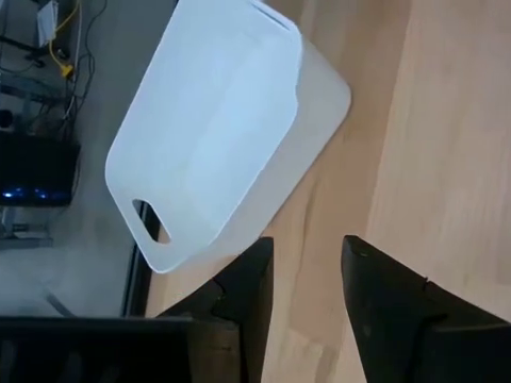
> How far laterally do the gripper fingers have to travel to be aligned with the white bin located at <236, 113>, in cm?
4.9 cm to the left
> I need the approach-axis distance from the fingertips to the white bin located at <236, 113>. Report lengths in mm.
approximately 240 mm
